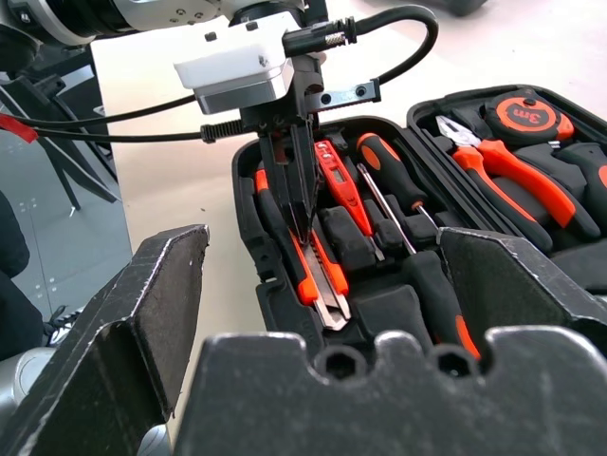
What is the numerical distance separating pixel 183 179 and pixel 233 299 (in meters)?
0.134

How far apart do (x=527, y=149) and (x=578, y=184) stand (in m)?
0.044

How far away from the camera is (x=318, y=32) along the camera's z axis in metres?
0.158

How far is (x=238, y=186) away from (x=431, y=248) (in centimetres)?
13.6

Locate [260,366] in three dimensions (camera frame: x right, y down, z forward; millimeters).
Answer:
(-5, 18, 49)

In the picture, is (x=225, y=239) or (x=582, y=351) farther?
(x=225, y=239)

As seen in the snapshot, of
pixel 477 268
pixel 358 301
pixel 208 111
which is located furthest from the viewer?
pixel 358 301

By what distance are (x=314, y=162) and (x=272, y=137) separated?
31 mm

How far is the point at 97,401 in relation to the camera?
0.184 feet

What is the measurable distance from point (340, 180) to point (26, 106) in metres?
0.911

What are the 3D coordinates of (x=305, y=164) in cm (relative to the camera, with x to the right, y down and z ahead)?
(0.4, -3.6, 22.0)

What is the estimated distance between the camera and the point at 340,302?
0.208m

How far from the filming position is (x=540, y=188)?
0.250 m

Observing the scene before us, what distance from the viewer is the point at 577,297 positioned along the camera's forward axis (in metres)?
0.061

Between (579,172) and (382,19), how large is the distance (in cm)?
17.8

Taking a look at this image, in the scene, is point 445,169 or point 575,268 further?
point 445,169

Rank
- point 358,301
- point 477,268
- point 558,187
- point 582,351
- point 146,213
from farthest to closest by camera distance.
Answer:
point 146,213
point 558,187
point 358,301
point 477,268
point 582,351

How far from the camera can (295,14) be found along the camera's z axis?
0.211 m

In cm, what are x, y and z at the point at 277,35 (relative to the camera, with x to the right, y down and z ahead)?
(-0.9, -7.6, 14.9)

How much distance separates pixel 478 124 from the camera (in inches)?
12.17

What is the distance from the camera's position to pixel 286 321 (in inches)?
7.80

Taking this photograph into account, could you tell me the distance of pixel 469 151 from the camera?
275 millimetres

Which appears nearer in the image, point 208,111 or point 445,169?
point 208,111
